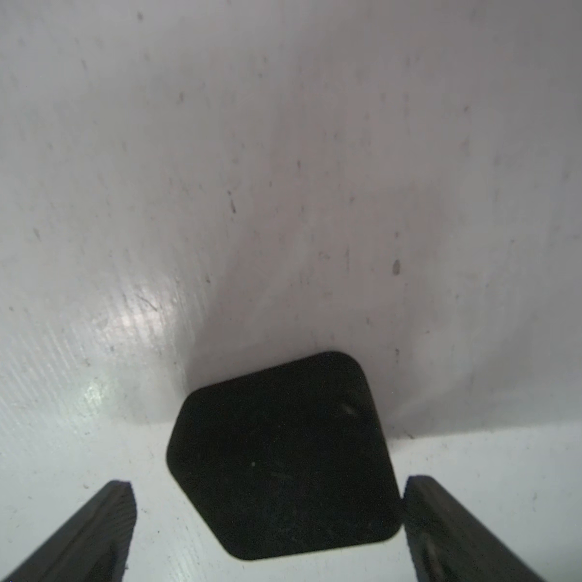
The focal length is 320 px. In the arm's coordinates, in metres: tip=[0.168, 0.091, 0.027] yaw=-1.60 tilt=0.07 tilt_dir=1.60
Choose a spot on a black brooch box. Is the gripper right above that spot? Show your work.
Black brooch box: pixel (282, 453)
Going straight down, the gripper lands at: (249, 490)
Error right in the image ~ 0.009 m
Error up in the image ~ 0.022 m
Image right, in the arm's axes = (cos(yaw), sin(yaw)) = (cos(-1.60), sin(-1.60)) = (-0.029, -1.000)
Image up, in the arm's axes = (-sin(yaw), cos(yaw)) = (1.000, -0.029)
Move = error right * image right + error up * image up = 0.009 * (-0.029, -1.000) + 0.022 * (1.000, -0.029) = (0.022, -0.010) m
New position = tip + move = (0.168, 0.091) + (0.022, -0.010) = (0.190, 0.081) m
Distance to move = sqrt(0.022**2 + (-0.010)**2) = 0.024 m
Lined up (within 0.02 m)? 0.024 >= 0.02, so no
